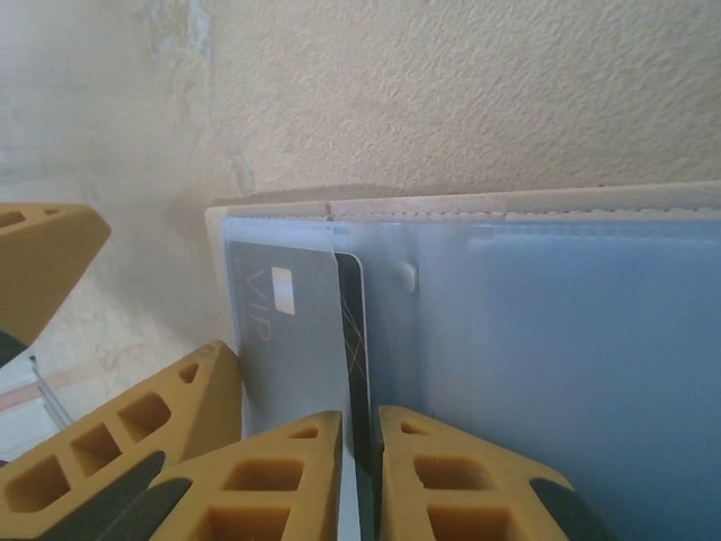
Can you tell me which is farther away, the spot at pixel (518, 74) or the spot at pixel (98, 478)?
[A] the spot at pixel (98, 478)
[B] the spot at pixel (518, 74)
A
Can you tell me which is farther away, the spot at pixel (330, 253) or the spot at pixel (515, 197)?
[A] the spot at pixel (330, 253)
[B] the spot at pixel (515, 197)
A
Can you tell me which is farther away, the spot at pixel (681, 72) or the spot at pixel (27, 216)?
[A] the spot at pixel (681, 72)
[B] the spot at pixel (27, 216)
B
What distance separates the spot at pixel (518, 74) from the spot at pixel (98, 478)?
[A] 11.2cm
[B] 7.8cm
A
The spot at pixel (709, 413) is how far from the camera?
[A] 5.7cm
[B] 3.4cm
A
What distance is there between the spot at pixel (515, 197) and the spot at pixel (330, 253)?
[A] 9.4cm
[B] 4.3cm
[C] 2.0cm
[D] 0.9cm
B
